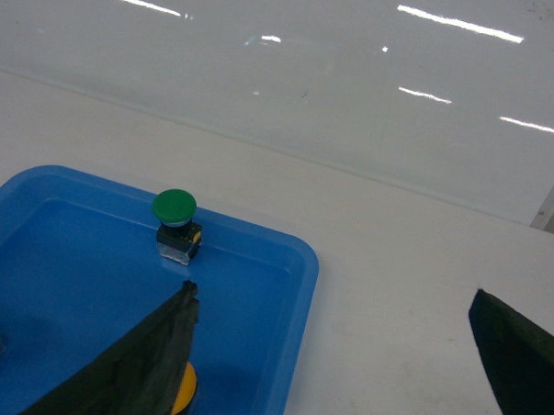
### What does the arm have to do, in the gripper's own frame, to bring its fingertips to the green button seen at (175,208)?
Left by 12.0 cm, down by 8.2 cm, forward by 20.1 cm

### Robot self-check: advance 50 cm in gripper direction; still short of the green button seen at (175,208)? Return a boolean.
False

